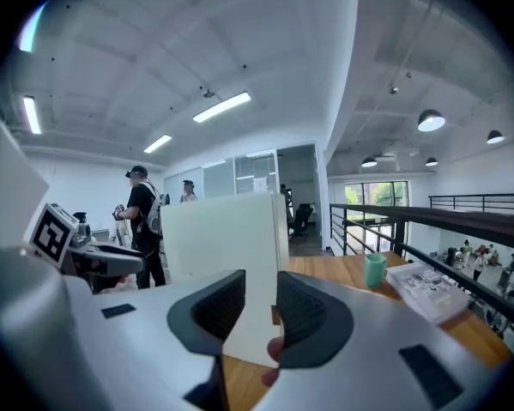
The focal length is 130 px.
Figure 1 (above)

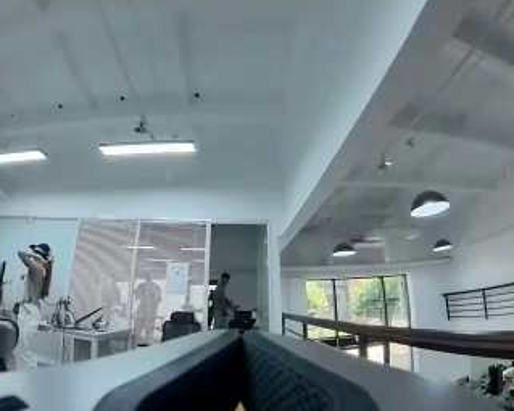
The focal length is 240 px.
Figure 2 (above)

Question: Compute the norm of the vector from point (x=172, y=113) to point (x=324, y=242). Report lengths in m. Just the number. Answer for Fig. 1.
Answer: 4.76

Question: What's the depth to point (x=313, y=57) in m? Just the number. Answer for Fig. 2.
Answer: 2.20

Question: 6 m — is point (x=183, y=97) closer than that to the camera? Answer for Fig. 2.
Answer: Yes

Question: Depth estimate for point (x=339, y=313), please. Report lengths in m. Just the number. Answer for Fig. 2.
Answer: 6.05

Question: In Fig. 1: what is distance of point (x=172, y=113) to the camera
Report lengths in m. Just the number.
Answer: 2.57

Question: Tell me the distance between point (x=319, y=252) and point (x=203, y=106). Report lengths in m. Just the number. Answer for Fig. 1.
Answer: 4.22

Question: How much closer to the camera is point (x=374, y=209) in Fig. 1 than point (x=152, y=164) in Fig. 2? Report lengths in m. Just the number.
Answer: 2.92

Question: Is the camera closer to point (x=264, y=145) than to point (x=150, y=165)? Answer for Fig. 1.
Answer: Yes

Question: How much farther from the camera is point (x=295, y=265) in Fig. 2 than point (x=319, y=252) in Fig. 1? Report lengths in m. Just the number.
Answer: 3.53

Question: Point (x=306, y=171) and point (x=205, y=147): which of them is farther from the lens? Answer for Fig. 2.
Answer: point (x=205, y=147)

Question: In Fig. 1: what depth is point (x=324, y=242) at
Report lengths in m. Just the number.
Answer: 2.49

